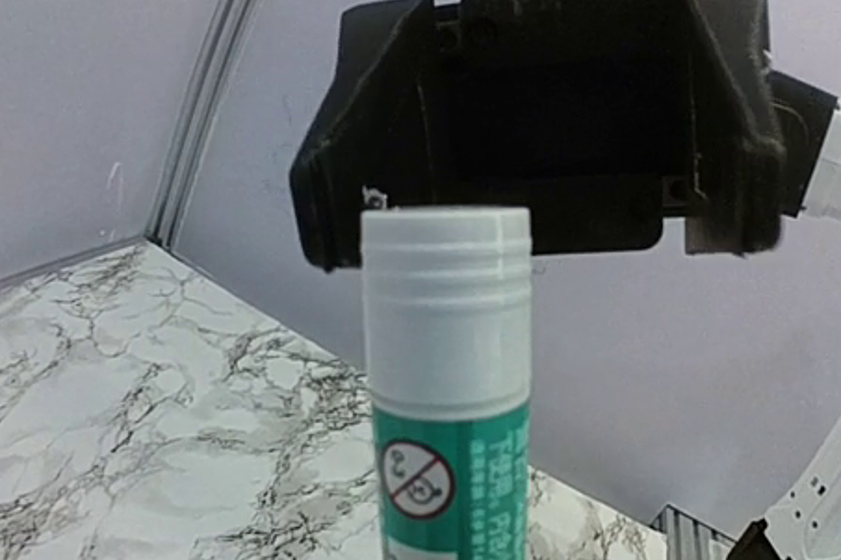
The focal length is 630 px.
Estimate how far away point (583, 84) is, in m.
0.14
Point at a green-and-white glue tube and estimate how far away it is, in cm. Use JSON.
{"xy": [446, 269], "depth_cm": 6.4}
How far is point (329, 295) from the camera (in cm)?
73.4
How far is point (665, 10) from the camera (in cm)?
12.8
